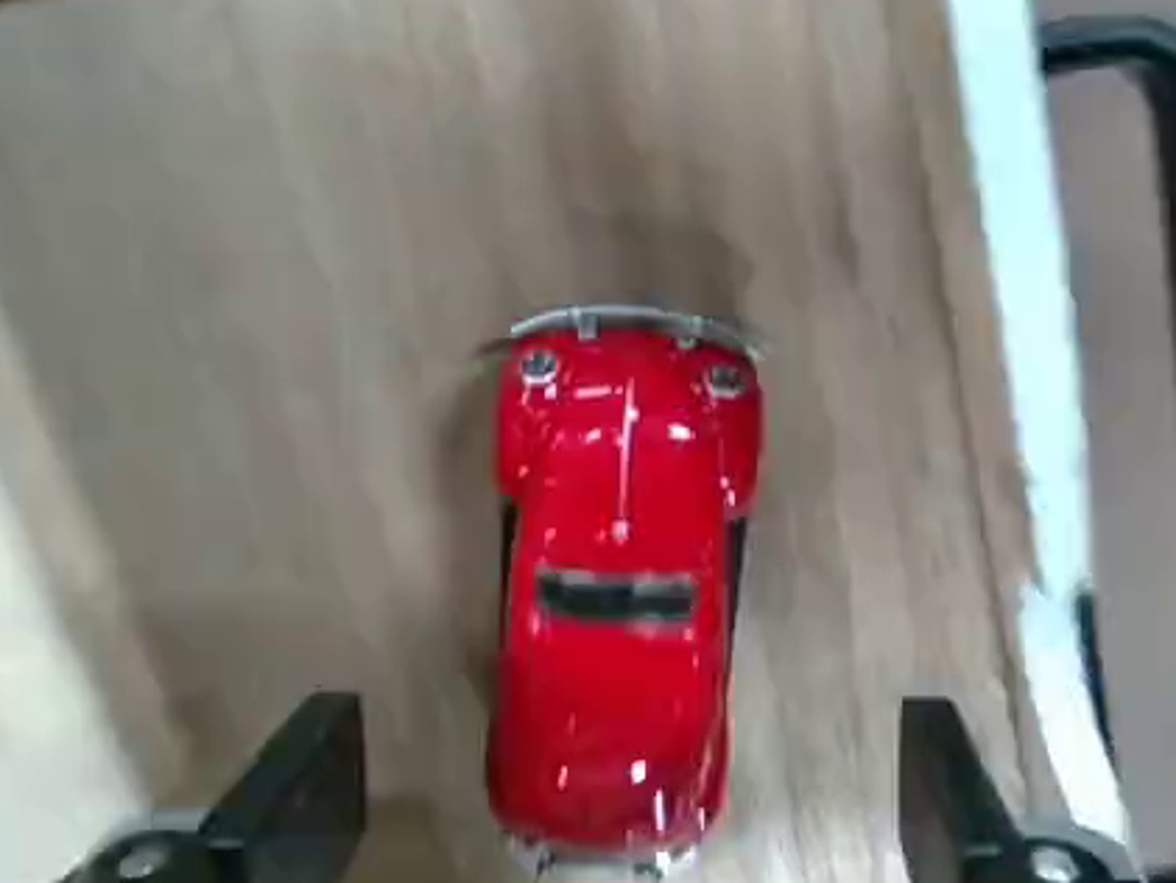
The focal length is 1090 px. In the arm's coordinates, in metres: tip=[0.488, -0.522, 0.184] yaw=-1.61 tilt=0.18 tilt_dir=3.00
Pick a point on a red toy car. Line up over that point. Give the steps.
Red toy car: pixel (621, 613)
Spot straight below the gripper: (640, 704)
Offset right in the picture ≈ -0.003 m
Offset up in the picture ≈ 0.014 m
Picture right, in the arm's axes = (cos(yaw), sin(yaw)) = (cos(-1.61), sin(-1.61)) = (-0.039, -0.999)
Picture up, in the arm's axes = (-sin(yaw), cos(yaw)) = (0.999, -0.039)
Move = offset right × picture right + offset up × picture up = -0.003 × (-0.039, -0.999) + 0.014 × (0.999, -0.039) = (0.014, 0.002) m
New position = tip + move = (0.488, -0.522) + (0.014, 0.002) = (0.502, -0.520) m
Length of the move = √(0.014² + 0.002²) = 0.014 m
Lined up to begin with (within 0.02 m)? 0.014 < 0.02, so yes
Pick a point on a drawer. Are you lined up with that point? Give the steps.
Drawer: pixel (325, 331)
Spot straight below the gripper: (640, 704)
Offset right in the picture ≈ -0.058 m
Offset up in the picture ≈ 0.046 m
Picture right, in the arm's axes = (cos(yaw), sin(yaw)) = (cos(-1.61), sin(-1.61)) = (-0.039, -0.999)
Picture up, in the arm's axes = (-sin(yaw), cos(yaw)) = (0.999, -0.039)
Move = offset right × picture right + offset up × picture up = -0.058 × (-0.039, -0.999) + 0.046 × (0.999, -0.039) = (0.048, 0.056) m
New position = tip + move = (0.488, -0.522) + (0.048, 0.056) = (0.536, -0.466) m
Length of the move = √(0.048² + 0.056²) = 0.074 m
Lined up (within 0.02 m)? 0.074 ≥ 0.02, so no
